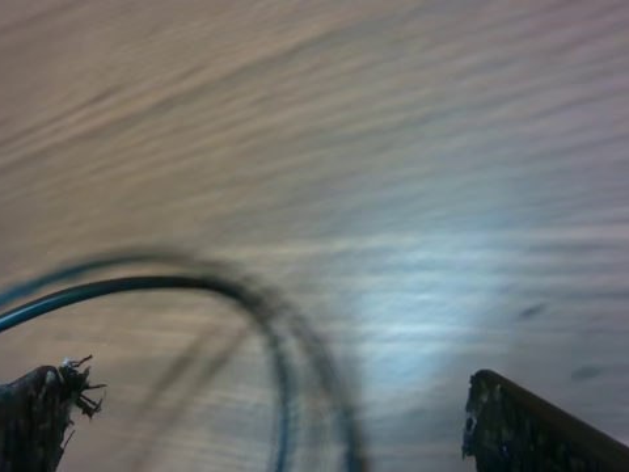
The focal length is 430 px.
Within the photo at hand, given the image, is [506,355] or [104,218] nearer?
[506,355]

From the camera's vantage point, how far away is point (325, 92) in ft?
0.728

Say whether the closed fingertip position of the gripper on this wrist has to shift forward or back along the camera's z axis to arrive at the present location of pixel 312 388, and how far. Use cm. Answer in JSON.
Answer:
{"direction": "forward", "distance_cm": 9.3}

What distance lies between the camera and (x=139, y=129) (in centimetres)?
25.3

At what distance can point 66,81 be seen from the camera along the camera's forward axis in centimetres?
28.5

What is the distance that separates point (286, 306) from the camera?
0.199 meters

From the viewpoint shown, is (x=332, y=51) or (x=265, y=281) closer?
(x=265, y=281)

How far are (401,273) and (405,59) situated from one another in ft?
0.348

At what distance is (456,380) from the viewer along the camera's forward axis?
173mm

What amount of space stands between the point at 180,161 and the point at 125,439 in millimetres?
150

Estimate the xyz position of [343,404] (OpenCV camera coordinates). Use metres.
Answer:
(0.012, 0.071, 0.182)

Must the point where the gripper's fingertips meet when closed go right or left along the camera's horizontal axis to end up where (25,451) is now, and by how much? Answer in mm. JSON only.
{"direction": "left", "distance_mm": 44}

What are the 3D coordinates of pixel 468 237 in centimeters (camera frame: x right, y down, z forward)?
(6.4, 0.1, 18.5)

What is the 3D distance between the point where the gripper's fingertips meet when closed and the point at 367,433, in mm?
99

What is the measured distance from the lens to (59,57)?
29.4cm

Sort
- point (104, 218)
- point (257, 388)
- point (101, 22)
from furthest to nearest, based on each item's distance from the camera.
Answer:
point (101, 22) → point (104, 218) → point (257, 388)

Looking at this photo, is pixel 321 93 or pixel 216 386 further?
pixel 321 93

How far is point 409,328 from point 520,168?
8.2cm

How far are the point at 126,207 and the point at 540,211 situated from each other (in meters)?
0.211

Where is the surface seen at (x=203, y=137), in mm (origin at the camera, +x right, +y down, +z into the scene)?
(-63, -56, 238)

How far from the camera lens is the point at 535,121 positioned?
0.189 metres

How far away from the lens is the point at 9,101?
0.299 metres

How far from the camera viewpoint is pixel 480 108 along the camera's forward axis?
0.197 m

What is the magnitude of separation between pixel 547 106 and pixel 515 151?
0.076ft

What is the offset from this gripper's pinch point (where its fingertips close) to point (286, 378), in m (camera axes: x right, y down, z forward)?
(-0.004, 0.030, 0.097)

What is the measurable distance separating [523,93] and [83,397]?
264mm

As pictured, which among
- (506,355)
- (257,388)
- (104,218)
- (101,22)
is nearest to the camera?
(506,355)
